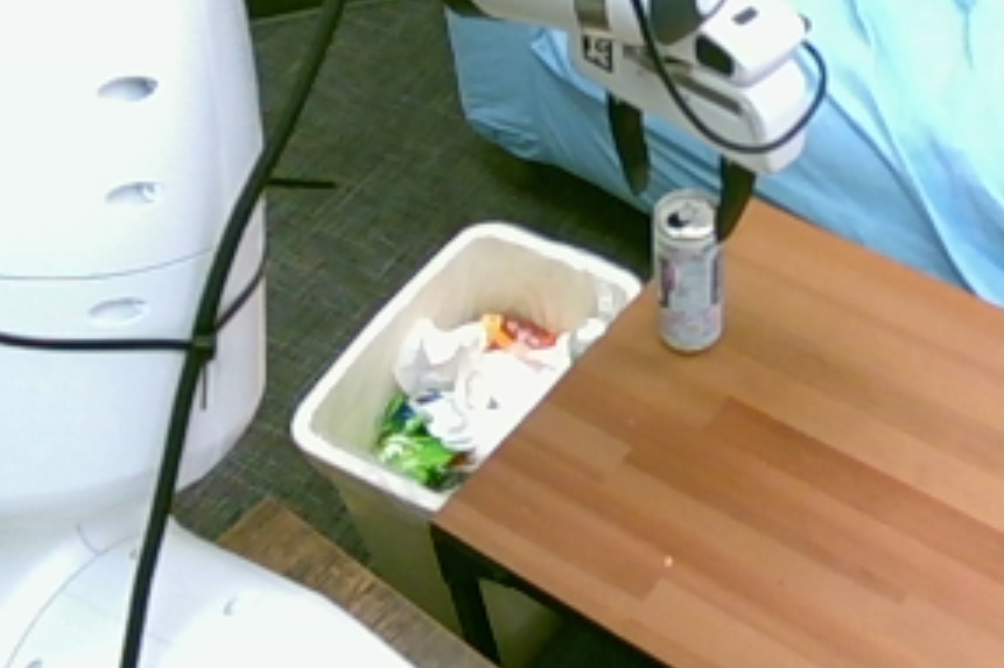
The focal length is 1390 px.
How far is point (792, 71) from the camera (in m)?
0.923
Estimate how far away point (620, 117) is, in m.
1.046
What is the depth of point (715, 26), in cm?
89.7
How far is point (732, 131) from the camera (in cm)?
94.9
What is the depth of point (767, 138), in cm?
92.2
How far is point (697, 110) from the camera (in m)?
0.963
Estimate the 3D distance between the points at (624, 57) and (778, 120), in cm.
13.7
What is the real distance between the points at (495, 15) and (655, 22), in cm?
10.6
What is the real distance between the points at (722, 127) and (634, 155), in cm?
12.4
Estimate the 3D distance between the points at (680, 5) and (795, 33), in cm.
14.0
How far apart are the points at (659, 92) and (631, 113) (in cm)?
5.6
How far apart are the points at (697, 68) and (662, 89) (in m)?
0.062
